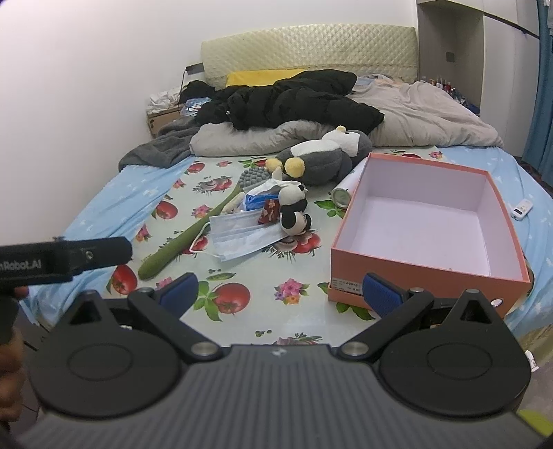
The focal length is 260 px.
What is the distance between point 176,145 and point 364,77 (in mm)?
1057

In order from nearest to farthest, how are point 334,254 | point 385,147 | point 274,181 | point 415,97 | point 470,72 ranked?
point 334,254 → point 274,181 → point 385,147 → point 415,97 → point 470,72

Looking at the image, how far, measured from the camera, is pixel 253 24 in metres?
1.697

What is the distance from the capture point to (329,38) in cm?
166.0

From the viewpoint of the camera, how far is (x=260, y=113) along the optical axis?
911mm

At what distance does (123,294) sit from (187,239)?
0.637ft

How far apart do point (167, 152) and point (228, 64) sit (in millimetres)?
1335

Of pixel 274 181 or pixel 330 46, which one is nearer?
pixel 274 181

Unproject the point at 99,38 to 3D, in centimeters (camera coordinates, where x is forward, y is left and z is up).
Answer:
(110.4, 125.1, 121.9)

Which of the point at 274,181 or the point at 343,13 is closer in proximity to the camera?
the point at 274,181

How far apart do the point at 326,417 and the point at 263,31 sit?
225.4cm

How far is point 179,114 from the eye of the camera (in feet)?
6.025

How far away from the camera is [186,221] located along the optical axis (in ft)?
2.095

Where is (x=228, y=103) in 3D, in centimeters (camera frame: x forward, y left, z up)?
(95.7, 20.8, 45.4)

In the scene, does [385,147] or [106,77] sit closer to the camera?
[385,147]

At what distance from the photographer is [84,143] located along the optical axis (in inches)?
49.06

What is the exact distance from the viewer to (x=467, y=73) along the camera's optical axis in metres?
1.442

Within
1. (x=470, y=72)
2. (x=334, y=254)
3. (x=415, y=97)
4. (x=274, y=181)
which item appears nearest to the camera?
(x=334, y=254)

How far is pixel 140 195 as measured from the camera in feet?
2.566

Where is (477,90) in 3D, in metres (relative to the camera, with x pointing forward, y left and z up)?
(1.376, -1.543, 0.977)

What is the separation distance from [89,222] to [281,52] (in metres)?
1.846

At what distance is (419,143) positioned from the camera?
2.632ft

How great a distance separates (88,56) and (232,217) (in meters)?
1.678
